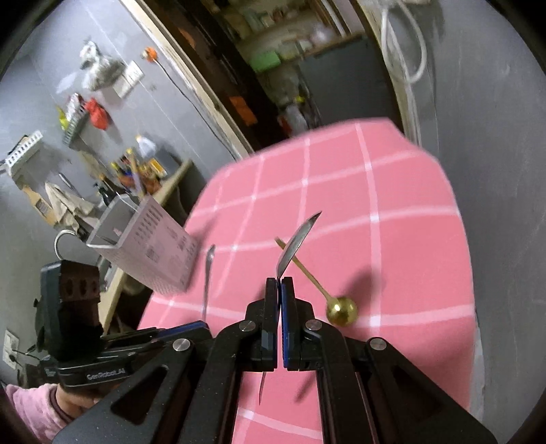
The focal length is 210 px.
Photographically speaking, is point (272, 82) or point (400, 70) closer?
point (400, 70)

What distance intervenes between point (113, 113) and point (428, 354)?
120.7 cm

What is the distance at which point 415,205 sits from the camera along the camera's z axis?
171 millimetres

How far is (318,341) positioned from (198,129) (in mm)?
881

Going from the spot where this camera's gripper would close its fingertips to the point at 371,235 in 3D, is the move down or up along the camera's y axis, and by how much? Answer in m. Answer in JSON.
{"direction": "up", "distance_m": 0.032}

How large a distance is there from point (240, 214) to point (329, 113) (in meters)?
0.926

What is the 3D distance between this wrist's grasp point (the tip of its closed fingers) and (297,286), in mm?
74

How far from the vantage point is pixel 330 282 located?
0.180 meters

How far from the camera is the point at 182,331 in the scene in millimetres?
145

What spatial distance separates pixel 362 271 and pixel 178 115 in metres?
0.868

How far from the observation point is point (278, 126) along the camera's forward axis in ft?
4.935

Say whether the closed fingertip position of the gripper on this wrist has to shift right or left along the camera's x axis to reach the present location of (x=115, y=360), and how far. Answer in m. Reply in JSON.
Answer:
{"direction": "left", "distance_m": 0.102}

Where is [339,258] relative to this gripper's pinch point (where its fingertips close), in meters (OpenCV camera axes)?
(0.060, -0.010, 0.060)

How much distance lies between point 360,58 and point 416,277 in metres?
1.111

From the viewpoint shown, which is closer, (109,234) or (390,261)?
(390,261)

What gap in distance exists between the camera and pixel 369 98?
2.849ft

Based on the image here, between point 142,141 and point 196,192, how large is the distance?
1.255 ft

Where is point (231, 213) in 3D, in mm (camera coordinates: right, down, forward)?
(-73, -30, 358)

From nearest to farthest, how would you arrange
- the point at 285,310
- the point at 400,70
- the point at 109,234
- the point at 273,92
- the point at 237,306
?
the point at 285,310, the point at 237,306, the point at 109,234, the point at 400,70, the point at 273,92

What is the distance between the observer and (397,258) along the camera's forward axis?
0.155 metres

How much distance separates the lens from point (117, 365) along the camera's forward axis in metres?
0.084

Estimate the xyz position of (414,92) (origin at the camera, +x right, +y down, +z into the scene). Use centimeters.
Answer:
(51.4, -50.7, 51.9)

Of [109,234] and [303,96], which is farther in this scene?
[303,96]

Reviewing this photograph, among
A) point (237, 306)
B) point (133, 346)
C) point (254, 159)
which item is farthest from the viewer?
point (254, 159)

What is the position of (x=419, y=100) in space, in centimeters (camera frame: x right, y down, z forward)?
(54.4, -48.7, 53.6)

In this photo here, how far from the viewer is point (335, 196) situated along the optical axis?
24.7 cm

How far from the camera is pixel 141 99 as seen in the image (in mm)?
630
